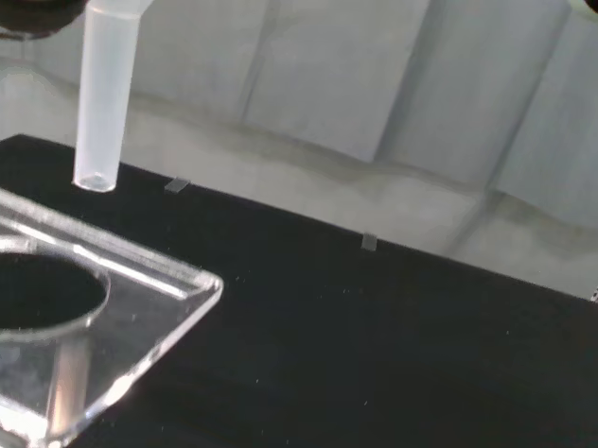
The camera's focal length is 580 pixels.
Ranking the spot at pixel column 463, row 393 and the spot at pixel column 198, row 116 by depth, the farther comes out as the spot at pixel column 198, row 116.
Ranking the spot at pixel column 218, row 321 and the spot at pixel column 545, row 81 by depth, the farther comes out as the spot at pixel column 545, row 81.
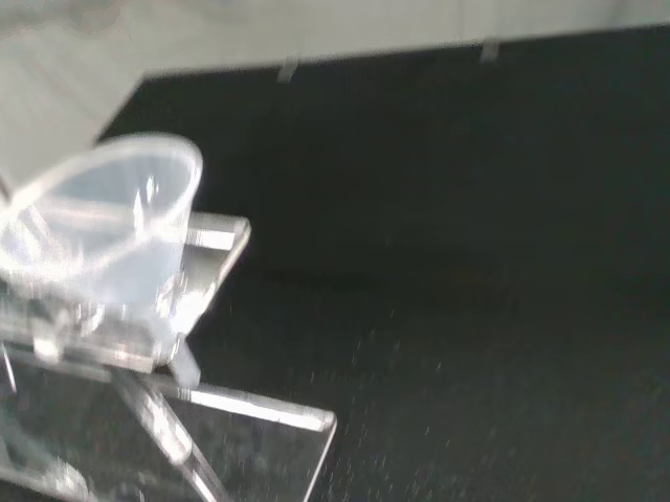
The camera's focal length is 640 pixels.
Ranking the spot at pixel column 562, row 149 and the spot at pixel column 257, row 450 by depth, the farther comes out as the spot at pixel column 562, row 149.
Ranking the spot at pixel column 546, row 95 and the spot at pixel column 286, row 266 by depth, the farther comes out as the spot at pixel column 546, row 95.
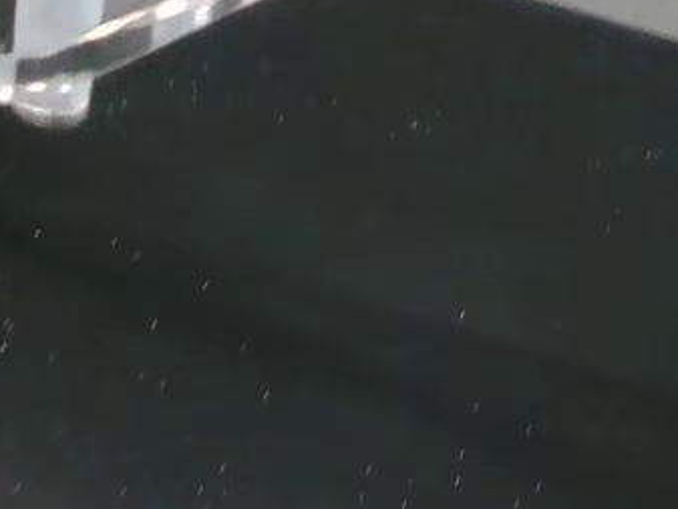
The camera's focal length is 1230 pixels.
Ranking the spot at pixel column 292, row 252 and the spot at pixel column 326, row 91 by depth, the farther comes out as the spot at pixel column 326, row 91.
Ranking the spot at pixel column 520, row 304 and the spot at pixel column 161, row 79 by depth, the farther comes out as the spot at pixel column 161, row 79.
